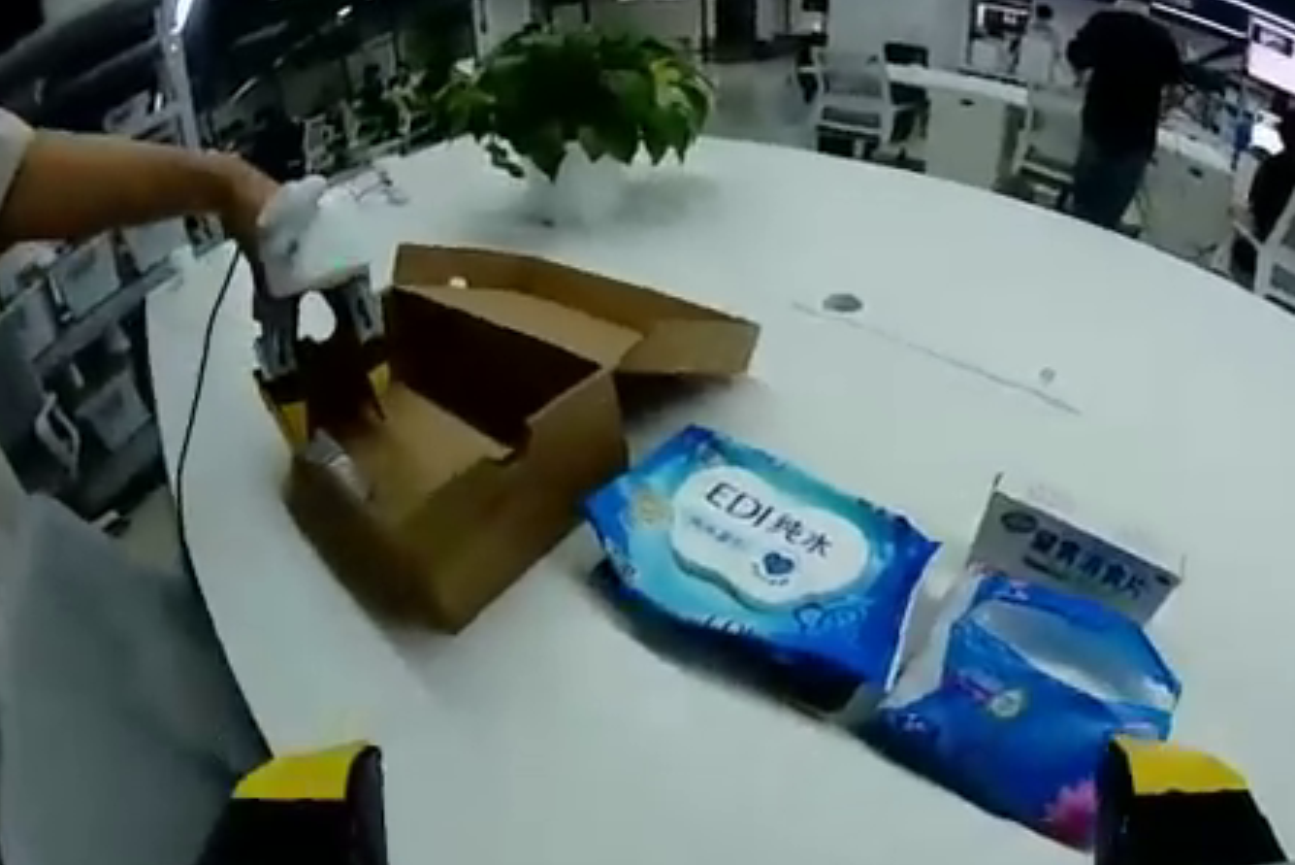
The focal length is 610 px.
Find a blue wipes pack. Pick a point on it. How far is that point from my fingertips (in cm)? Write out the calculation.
Where the fingertips would meet: at (789, 735), depth ≈ 12.8 cm
Blue wipes pack: at (755, 546), depth ≈ 31.3 cm
Forward = object depth - fingertip depth = 31.3 - 12.8 = 18.5 cm
Right of the fingertips ≈ -0.3 cm
Down from the fingertips ≈ -2.4 cm
Distance = √(forward² + right² + down²) = √(18.5² + (-0.3)² + (-2.4)²) = 18.7 cm
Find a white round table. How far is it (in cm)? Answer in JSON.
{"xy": [1116, 321], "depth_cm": 57.8}
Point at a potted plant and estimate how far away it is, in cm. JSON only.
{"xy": [571, 103], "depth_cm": 64.2}
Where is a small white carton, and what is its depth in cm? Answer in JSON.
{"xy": [1078, 546], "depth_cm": 28.4}
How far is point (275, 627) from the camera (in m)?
0.311
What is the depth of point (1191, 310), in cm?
62.0
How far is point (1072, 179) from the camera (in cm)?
224.2
